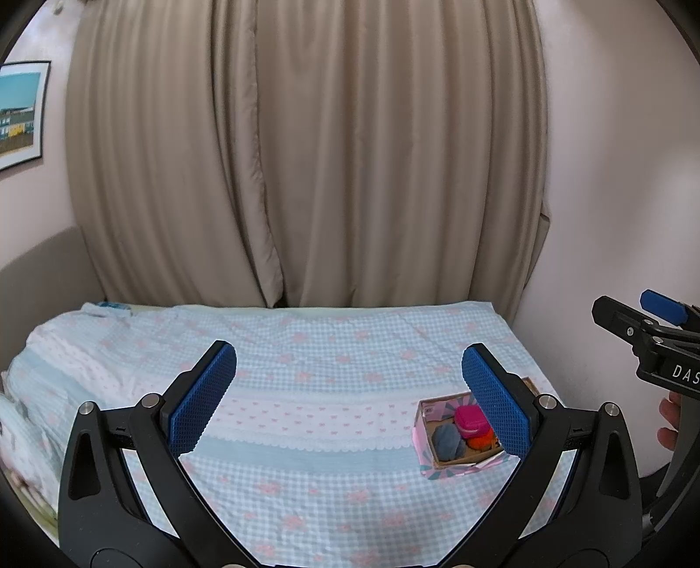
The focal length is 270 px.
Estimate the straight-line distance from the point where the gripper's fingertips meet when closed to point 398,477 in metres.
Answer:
0.55

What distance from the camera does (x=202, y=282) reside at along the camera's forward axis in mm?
936

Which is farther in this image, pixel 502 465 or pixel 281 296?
pixel 281 296

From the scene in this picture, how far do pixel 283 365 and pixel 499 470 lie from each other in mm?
663

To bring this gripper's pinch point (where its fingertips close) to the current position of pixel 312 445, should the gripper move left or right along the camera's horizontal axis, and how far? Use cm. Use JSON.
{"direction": "left", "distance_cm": 9.0}

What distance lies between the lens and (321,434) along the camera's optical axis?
1.830 ft

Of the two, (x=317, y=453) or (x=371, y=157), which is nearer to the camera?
(x=317, y=453)

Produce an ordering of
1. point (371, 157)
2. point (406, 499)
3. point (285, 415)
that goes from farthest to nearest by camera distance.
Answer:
point (371, 157) → point (285, 415) → point (406, 499)

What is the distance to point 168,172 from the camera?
2.550 ft

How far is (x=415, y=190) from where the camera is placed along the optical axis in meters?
0.84

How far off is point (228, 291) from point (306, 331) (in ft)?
1.11

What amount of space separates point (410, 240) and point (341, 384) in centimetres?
53.2

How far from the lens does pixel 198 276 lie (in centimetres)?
92.9

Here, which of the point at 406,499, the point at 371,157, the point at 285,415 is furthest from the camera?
the point at 371,157

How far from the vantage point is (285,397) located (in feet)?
2.11

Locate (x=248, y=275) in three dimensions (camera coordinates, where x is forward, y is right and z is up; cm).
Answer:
(90.8, -36.0, -1.3)

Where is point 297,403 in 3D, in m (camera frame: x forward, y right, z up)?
(0.632, -0.138, -0.342)

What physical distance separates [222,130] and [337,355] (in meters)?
0.81

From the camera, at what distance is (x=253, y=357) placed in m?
0.77

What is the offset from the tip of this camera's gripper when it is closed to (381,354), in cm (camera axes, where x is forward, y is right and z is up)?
(65.7, 9.2, -21.4)

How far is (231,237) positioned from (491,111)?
1000 mm

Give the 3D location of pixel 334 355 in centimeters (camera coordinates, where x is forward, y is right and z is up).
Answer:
(78.6, -4.8, -25.2)

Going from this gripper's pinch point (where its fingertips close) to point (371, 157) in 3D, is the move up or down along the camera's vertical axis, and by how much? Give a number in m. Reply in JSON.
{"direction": "up", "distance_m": 0.403}

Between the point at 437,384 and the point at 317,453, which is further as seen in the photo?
the point at 437,384

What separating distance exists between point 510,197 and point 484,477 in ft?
2.98

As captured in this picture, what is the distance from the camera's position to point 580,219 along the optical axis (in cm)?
63.4

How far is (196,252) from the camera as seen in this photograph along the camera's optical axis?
2.916 feet
